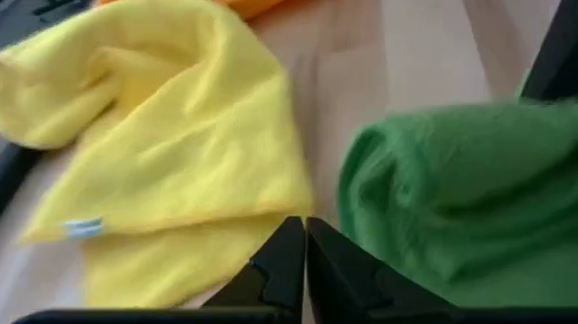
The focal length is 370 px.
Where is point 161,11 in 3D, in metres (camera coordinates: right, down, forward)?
(-0.084, -0.099, 0.241)

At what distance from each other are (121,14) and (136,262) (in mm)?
170

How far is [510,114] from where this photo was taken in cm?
9.6

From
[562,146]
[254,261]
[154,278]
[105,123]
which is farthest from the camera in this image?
[105,123]

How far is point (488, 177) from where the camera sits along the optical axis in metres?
0.10

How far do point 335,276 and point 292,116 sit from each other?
13.2 cm

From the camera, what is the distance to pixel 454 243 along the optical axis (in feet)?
0.39

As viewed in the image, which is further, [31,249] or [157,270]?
[31,249]

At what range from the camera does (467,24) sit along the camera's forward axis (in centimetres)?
20.3

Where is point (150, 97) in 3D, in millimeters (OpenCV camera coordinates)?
(-86, -40, 225)

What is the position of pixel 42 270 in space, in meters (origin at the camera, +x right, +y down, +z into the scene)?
(-0.144, 0.064, 0.207)

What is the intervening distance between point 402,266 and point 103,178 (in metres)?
0.16

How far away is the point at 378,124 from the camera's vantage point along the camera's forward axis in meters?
0.10

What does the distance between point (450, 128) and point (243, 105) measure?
12.5cm

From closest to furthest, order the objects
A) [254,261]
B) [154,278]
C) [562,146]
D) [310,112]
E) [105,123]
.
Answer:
1. [254,261]
2. [562,146]
3. [154,278]
4. [310,112]
5. [105,123]

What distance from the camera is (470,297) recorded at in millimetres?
116

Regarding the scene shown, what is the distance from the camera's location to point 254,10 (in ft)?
0.94

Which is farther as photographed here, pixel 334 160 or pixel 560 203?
pixel 334 160

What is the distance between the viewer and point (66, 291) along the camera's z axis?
190 millimetres

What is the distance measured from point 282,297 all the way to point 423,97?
5.88 inches

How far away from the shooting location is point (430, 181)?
0.09 metres

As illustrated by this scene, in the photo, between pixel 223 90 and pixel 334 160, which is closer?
pixel 334 160

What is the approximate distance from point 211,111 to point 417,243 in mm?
136
